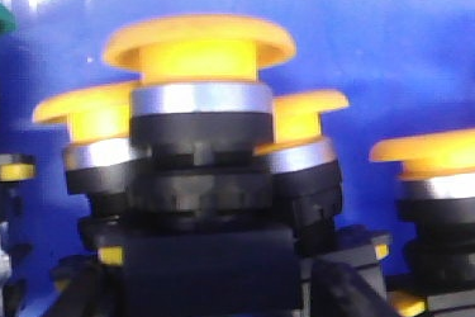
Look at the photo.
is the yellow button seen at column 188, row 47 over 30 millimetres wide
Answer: no
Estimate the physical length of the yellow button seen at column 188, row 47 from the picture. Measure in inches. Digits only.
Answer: 1.5
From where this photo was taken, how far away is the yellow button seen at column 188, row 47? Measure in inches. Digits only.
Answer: 4.6
